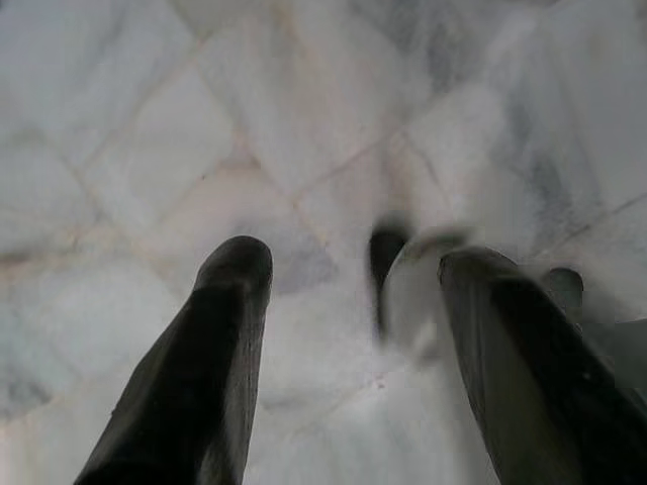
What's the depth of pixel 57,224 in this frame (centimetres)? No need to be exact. ~65cm
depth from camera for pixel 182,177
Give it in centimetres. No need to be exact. ~63cm
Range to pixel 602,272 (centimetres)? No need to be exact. ~63cm
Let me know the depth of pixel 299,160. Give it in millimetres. ~623mm
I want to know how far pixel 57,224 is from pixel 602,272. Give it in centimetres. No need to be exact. ~86cm
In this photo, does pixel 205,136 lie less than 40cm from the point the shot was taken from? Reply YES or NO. NO
